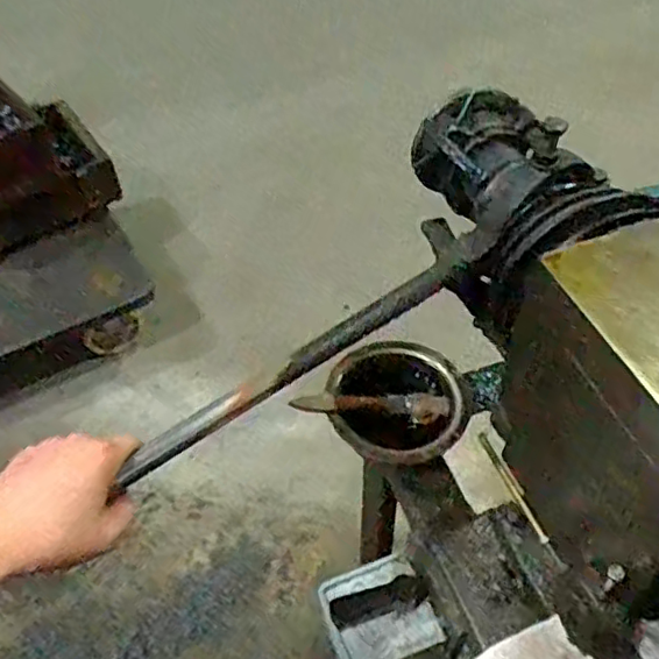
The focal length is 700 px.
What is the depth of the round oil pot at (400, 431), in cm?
69.1
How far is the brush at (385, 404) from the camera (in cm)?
65.1
